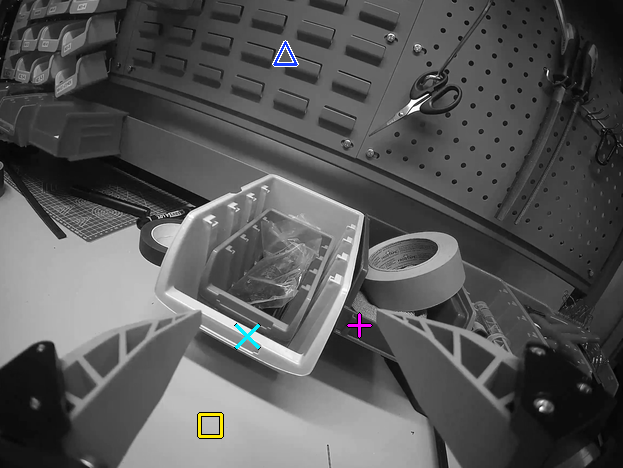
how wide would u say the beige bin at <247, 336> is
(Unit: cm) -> 14.9 cm
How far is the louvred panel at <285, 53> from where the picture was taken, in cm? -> 35.0 cm
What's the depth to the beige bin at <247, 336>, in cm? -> 20.9 cm
